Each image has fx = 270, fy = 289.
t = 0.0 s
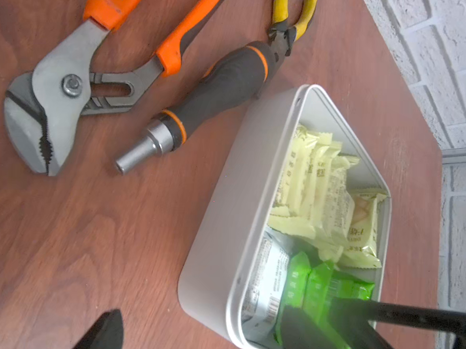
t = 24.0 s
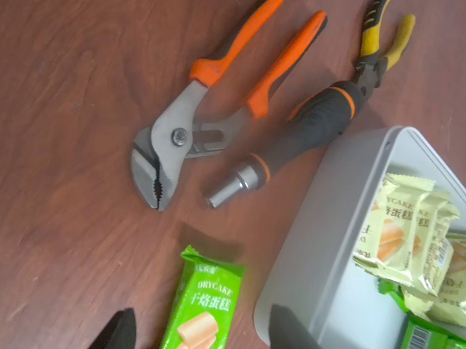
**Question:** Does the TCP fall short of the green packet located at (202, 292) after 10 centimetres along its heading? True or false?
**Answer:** false

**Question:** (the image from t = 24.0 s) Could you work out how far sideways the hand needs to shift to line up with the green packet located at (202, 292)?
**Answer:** left: 0.2 centimetres

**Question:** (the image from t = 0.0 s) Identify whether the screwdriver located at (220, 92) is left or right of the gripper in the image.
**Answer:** right

